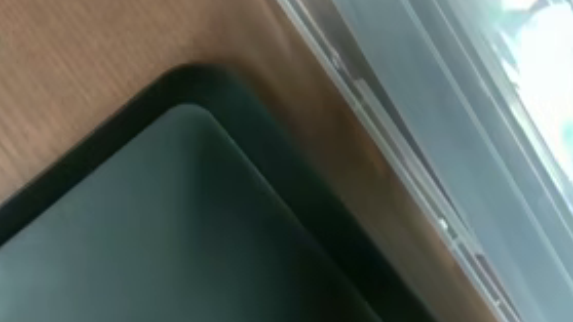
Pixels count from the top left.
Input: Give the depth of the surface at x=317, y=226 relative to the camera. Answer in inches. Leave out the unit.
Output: 12.5
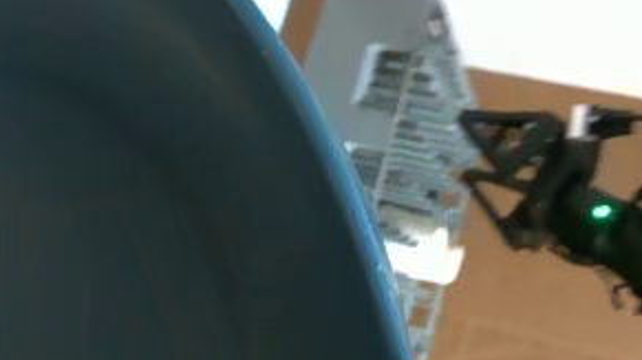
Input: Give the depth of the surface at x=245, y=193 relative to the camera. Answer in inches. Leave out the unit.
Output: 5.0
